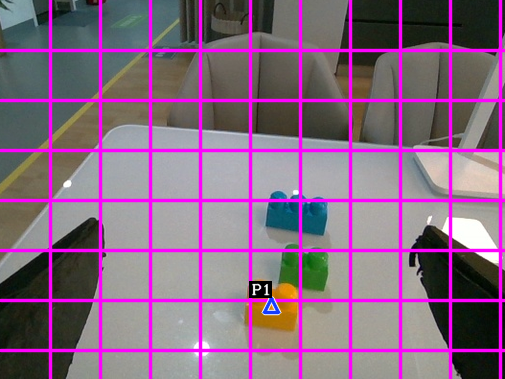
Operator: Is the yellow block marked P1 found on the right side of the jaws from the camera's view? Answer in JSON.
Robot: {"value": true}
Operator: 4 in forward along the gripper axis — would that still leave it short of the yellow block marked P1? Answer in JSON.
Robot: {"value": true}
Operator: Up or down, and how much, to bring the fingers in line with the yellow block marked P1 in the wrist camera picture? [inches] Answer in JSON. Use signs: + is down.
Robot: {"down_in": 12.2}
